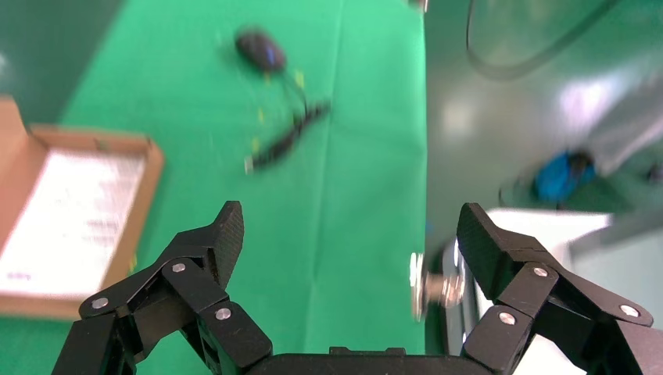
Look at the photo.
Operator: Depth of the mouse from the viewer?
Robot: 58.1 centimetres
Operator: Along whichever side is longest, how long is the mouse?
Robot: 9.3 centimetres
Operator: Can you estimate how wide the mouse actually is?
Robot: 5.8 centimetres
